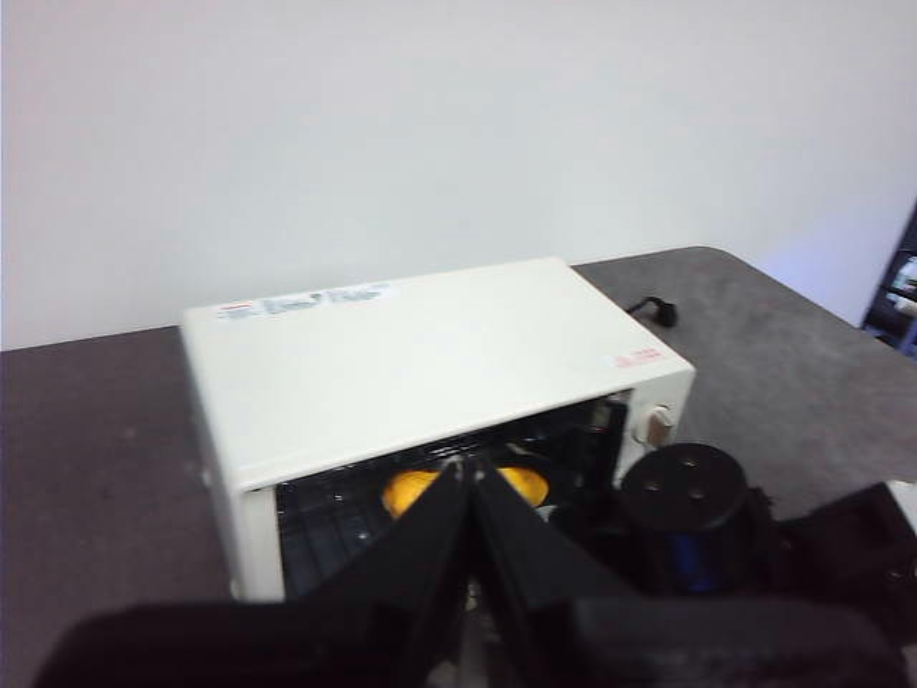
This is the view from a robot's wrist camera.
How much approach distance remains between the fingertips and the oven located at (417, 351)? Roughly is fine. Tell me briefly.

I'd say 0.34 meters.

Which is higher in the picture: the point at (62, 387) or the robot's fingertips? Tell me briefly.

The point at (62, 387) is higher in the picture.

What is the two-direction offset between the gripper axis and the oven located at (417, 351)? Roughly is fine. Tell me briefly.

Shift 0.04 meters left and 0.10 meters down.

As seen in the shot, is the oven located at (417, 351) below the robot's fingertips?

No.

